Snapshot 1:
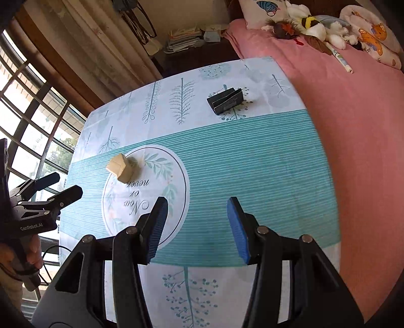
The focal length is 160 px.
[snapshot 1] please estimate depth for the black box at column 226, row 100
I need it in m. 0.243 m
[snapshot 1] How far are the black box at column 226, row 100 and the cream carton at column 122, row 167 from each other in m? 0.218 m
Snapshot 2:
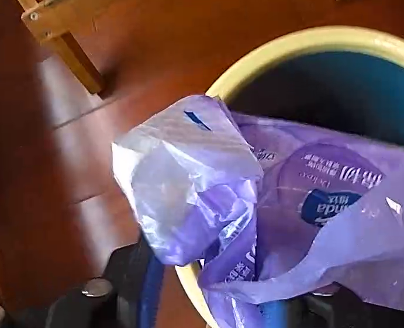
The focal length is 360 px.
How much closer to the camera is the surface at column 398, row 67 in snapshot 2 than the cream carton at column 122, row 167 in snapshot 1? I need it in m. 0.037 m
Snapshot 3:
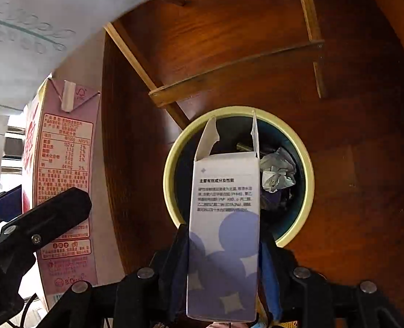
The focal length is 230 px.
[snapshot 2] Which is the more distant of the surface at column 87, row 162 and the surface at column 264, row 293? the surface at column 87, row 162
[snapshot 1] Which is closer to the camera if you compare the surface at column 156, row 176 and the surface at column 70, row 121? the surface at column 156, row 176
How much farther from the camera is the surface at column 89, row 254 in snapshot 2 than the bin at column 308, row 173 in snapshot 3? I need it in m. 0.219 m
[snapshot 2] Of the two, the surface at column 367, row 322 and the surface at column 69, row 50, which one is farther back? the surface at column 69, row 50
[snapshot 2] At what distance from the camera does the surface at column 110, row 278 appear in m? 0.087 m
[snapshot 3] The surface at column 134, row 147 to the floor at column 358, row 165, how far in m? 0.679 m
